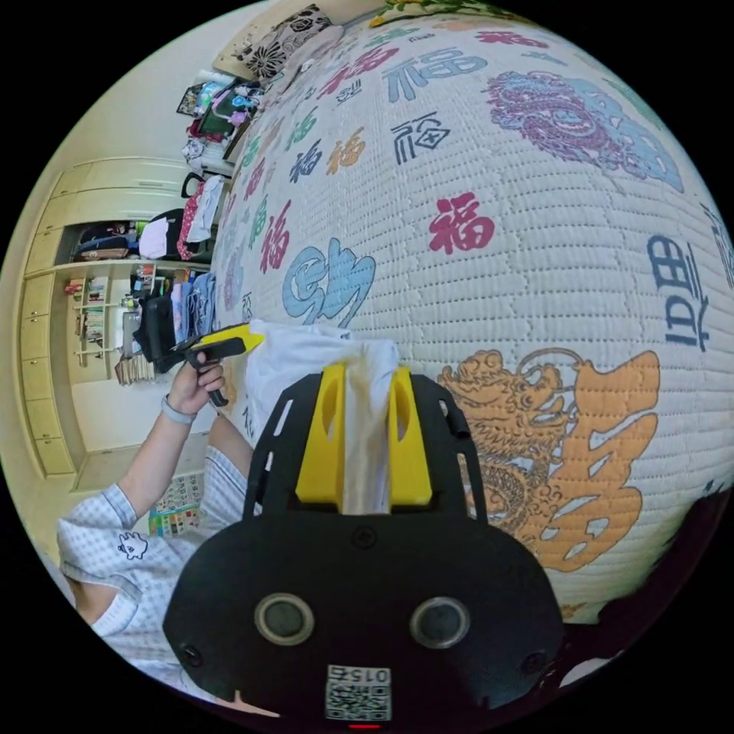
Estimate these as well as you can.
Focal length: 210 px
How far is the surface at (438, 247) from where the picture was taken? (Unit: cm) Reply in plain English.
The range from the camera to the surface at (438, 247) is 11.6 centimeters.
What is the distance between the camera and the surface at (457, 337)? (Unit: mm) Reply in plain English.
From the lens, the surface at (457, 337) is about 117 millimeters away.
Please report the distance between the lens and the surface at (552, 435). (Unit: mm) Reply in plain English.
The camera sees the surface at (552, 435) at a depth of 83 millimeters.
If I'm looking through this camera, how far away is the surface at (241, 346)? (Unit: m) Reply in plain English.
Measured from the camera, the surface at (241, 346) is 0.240 meters away.
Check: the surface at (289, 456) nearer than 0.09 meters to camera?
yes
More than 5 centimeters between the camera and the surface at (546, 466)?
yes
